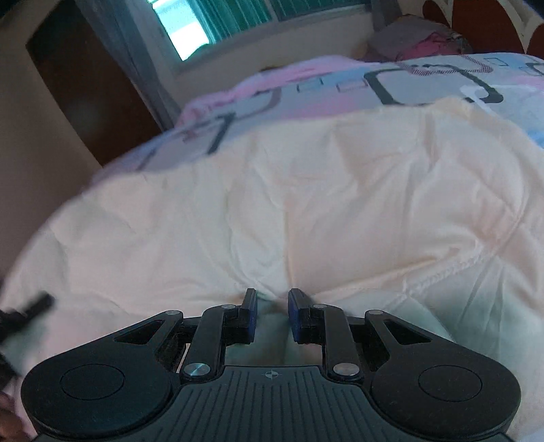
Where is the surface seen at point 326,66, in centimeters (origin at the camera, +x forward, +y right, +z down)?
(66.5, 16.8, -54.3)

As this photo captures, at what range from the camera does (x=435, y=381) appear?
45 mm

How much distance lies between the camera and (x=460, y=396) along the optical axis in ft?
0.124

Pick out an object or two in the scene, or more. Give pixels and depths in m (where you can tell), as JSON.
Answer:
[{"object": "sheet", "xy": [340, 92], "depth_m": 0.443}, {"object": "garment", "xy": [306, 190]}, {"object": "dark wooden door", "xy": [85, 95], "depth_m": 1.544}]

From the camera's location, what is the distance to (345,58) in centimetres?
75.0

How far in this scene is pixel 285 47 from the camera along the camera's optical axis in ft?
4.863

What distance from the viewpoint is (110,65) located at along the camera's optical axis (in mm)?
1383

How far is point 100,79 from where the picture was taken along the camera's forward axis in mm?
1464

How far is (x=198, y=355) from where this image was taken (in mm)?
63

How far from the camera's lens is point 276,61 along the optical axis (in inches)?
61.37

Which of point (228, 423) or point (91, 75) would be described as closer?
point (228, 423)

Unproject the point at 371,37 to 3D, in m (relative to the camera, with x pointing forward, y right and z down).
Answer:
(1.359, 0.728, -1.488)

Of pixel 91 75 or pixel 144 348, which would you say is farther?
pixel 91 75

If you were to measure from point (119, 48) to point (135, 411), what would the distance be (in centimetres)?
218.8

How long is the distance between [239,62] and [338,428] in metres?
2.050

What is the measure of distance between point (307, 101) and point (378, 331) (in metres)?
0.497

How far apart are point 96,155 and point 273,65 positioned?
1.908 m

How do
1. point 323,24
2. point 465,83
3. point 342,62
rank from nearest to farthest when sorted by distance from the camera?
point 465,83
point 342,62
point 323,24
